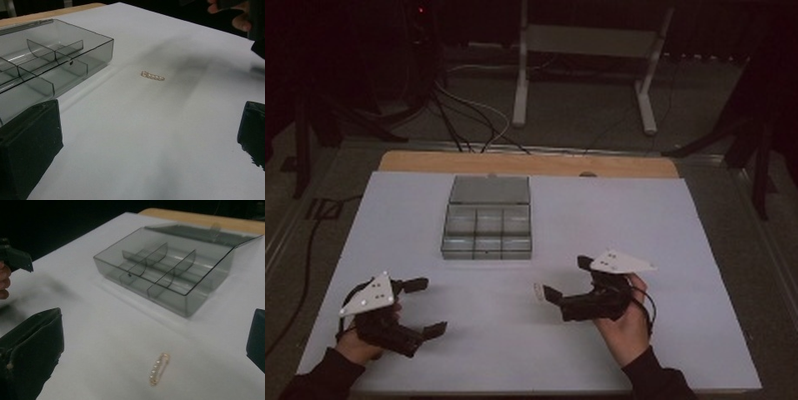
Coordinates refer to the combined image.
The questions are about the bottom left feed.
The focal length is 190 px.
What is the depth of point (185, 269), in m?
0.31
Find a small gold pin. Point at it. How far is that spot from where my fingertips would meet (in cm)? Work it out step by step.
Where the fingertips would meet: at (150, 315), depth ≈ 11.2 cm
Small gold pin: at (159, 369), depth ≈ 20.4 cm
Ahead = object depth − fingertip depth = 20.4 − 11.2 = 9.2 cm
Right of the fingertips ≈ 1.7 cm
Down from the fingertips ≈ 6.3 cm
Distance = √(ahead² + right² + down²) = √(9.2² + 1.7² + 6.3²) = 11.3 cm
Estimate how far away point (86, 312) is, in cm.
28.9
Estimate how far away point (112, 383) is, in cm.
20.3
